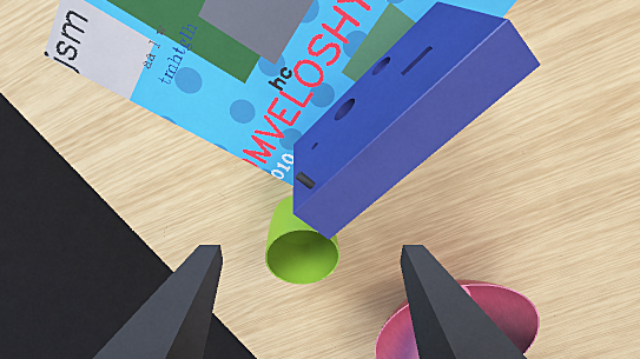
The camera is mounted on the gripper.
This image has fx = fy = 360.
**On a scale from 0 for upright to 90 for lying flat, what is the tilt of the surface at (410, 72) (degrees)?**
3

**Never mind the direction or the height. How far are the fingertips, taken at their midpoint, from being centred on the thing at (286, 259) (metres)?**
0.078

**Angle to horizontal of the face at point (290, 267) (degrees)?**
89

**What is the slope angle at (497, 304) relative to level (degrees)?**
44

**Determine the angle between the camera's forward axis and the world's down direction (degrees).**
32

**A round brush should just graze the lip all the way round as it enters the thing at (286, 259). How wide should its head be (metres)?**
0.046

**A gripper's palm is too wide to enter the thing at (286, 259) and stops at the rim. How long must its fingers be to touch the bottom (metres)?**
0.036

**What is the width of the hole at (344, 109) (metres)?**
0.016

